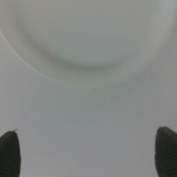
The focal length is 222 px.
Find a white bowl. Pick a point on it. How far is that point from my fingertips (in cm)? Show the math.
Where the fingertips would meet: at (87, 146), depth ~ 11.9 cm
White bowl: at (85, 36), depth ~ 24.6 cm
Forward = object depth - fingertip depth = 24.6 - 11.9 = 12.7 cm
Right of the fingertips ~ 0.2 cm
Down from the fingertips ~ -8.9 cm
Straight-line distance = sqrt(forward**2 + right**2 + down**2) = sqrt(12.7**2 + 0.2**2 + (-8.9)**2) = 15.5 cm
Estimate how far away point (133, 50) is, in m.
0.251
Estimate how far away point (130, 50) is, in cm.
25.0
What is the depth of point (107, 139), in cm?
26.4
